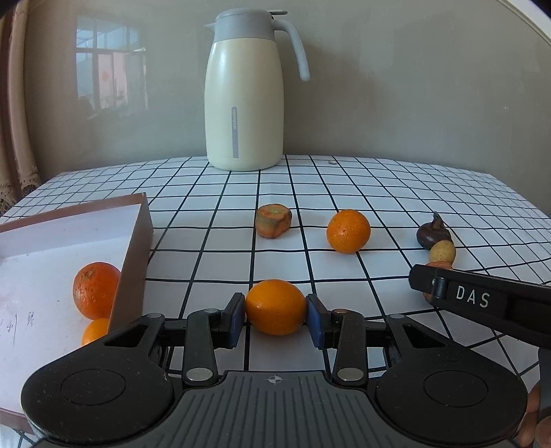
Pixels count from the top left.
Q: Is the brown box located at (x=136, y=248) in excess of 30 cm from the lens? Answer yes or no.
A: no
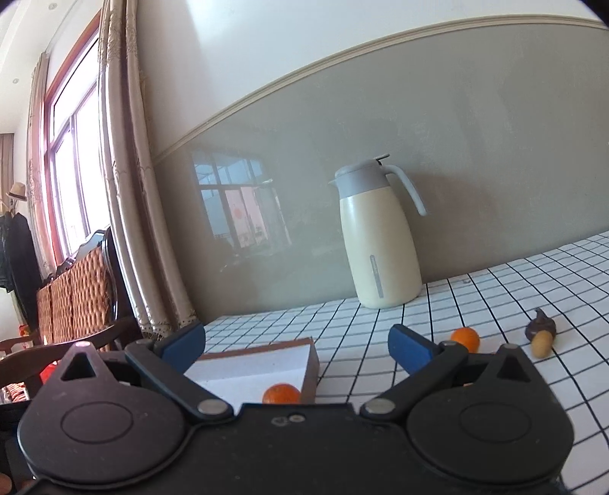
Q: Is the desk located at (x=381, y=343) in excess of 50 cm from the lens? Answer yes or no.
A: no
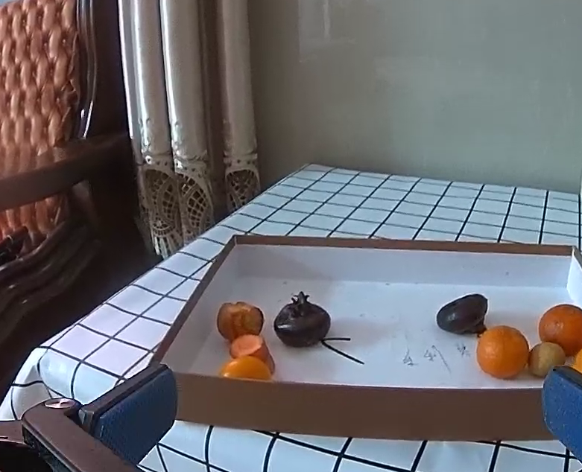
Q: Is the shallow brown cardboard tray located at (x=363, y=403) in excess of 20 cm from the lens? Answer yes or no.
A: yes
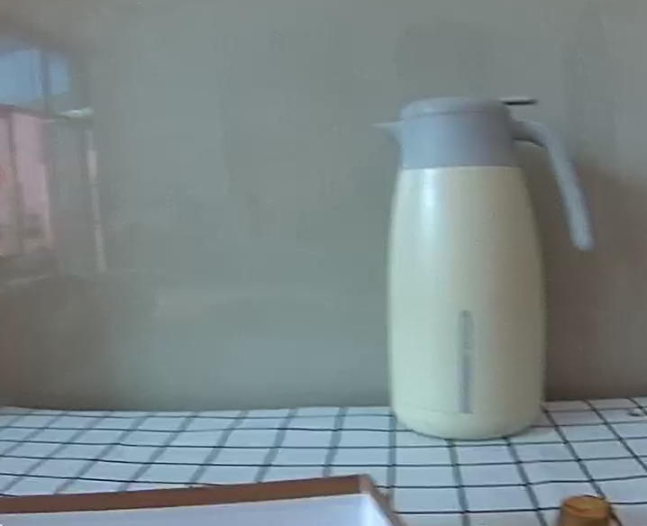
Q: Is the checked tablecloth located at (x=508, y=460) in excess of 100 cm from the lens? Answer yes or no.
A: no
